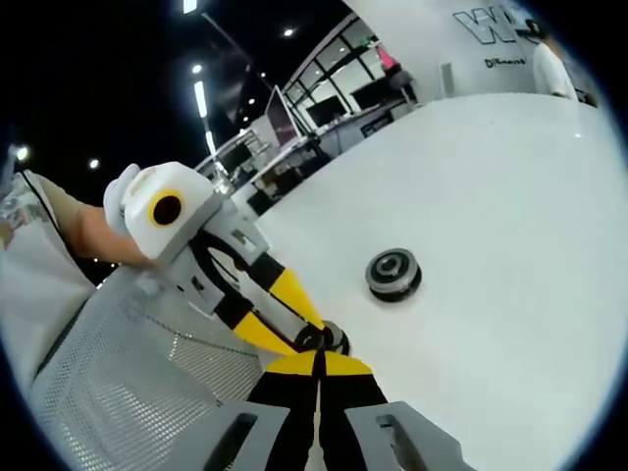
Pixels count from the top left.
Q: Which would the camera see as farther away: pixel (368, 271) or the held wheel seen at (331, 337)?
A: pixel (368, 271)
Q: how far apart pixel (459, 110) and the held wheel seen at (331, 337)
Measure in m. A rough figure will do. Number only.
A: 0.75
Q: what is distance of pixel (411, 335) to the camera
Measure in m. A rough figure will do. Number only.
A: 0.12
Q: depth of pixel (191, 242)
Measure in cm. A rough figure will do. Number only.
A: 16
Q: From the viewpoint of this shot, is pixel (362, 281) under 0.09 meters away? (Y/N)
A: N
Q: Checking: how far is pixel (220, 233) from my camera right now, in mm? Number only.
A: 155
